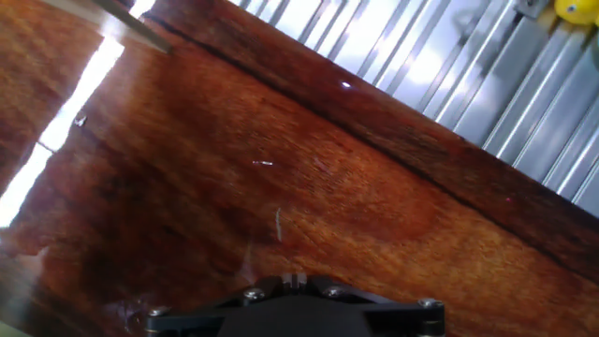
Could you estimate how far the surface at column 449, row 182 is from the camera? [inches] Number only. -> 19.2
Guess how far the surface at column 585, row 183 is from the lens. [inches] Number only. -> 19.0
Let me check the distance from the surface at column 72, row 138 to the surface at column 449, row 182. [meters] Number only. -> 0.446
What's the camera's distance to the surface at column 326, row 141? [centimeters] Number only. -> 49.2
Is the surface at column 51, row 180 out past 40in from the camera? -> No.
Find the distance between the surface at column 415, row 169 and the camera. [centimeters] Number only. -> 48.8
